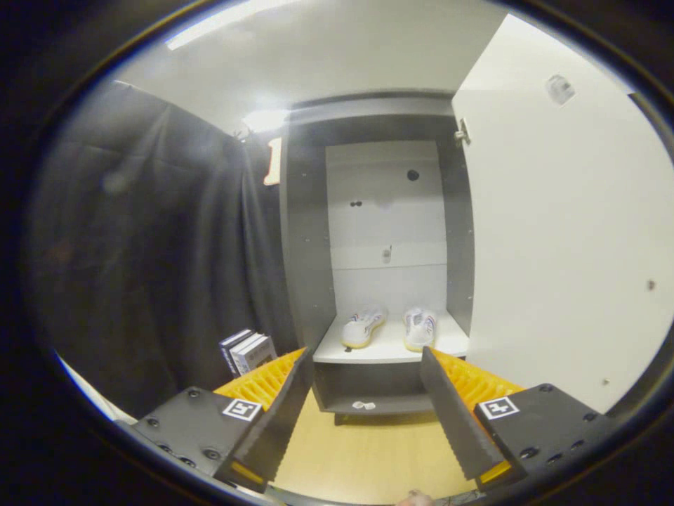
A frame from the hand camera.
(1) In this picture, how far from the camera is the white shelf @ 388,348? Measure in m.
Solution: 0.45
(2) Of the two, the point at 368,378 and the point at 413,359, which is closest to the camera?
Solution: point at 413,359
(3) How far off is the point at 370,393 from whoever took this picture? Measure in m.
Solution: 0.48
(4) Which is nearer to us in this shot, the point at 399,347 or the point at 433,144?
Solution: point at 399,347
